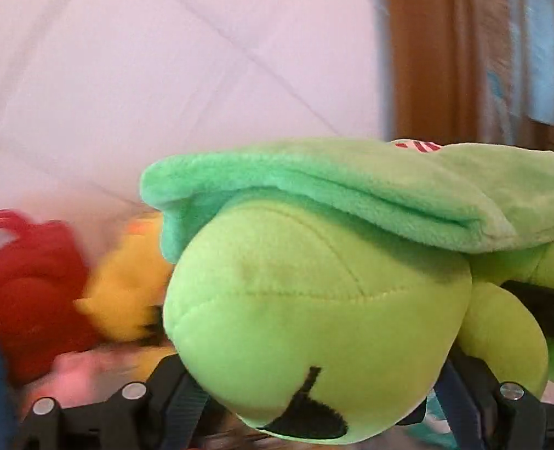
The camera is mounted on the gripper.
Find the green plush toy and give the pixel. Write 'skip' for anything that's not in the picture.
(x=321, y=303)
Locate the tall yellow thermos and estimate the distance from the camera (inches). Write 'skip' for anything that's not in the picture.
skip
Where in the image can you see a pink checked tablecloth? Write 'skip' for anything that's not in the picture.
skip
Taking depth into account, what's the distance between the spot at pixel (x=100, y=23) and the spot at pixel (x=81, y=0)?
2.7 in
